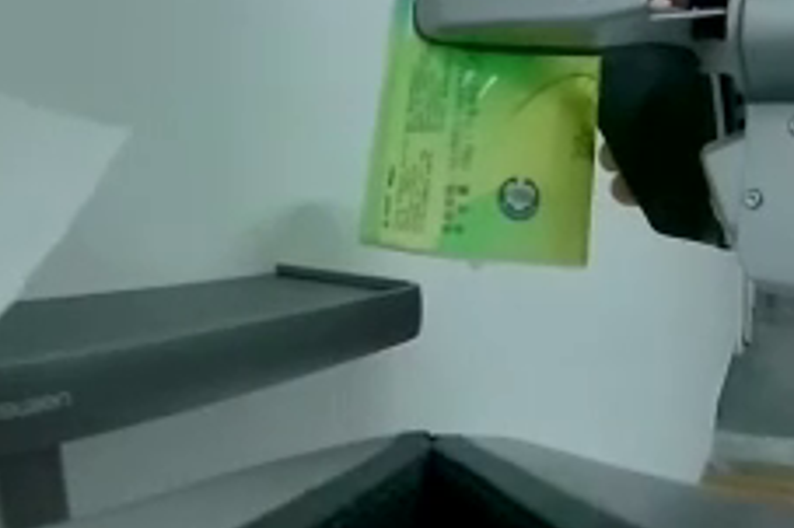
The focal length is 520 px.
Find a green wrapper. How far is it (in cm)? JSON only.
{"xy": [480, 169], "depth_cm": 17.2}
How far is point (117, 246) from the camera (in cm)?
19.3
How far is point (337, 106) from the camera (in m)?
0.295
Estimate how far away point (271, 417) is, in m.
0.249
